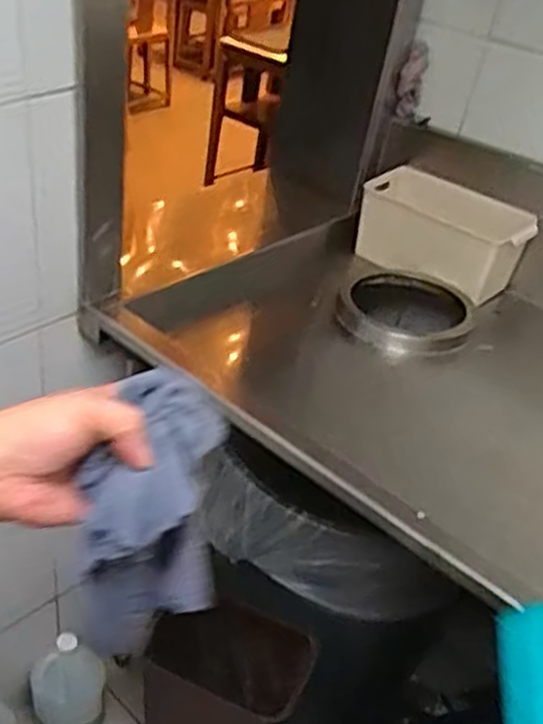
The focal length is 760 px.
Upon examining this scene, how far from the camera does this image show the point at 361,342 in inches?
51.36

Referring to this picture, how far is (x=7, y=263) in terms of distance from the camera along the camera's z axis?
0.99 m

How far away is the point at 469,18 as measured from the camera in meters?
1.46

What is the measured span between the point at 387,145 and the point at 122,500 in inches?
49.57

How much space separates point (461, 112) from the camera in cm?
152.5

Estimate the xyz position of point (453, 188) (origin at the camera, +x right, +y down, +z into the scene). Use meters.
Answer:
(0.304, -0.286, 1.487)

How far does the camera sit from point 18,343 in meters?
1.09

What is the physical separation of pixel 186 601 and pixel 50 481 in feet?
0.48

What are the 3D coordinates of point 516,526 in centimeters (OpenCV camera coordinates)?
(29.8, 21.2, 98.7)

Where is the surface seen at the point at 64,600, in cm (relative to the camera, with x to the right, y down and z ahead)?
(-40.8, 47.1, 141.3)

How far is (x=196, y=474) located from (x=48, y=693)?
112.8 centimetres

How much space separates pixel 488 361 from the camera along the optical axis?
1286 mm

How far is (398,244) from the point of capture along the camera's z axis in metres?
1.49

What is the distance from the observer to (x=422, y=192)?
1501 mm

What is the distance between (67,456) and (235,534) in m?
0.84

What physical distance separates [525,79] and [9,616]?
129.7cm

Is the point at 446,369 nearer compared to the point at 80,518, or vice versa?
the point at 80,518

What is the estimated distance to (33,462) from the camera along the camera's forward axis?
0.42 meters

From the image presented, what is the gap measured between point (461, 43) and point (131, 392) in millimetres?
1190
